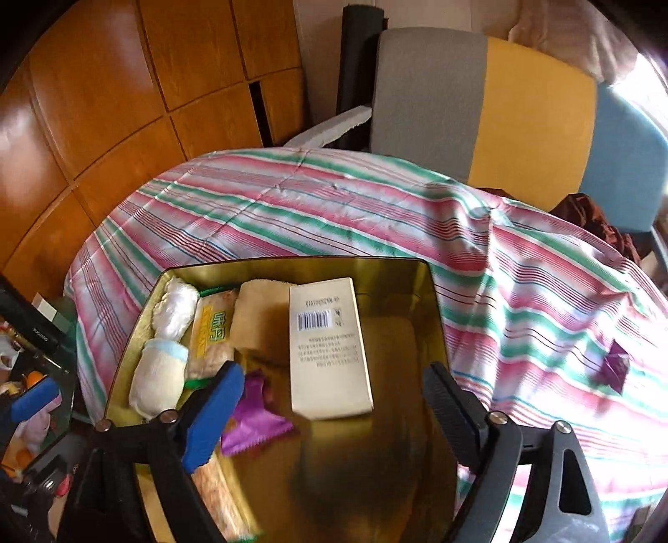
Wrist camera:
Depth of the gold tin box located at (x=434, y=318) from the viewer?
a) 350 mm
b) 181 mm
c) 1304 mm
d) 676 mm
b) 181 mm
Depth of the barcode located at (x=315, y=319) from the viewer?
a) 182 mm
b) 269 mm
a) 182 mm
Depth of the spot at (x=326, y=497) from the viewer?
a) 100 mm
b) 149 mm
b) 149 mm
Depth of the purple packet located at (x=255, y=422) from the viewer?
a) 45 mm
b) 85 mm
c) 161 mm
c) 161 mm
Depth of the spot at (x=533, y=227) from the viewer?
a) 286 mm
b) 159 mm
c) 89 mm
a) 286 mm
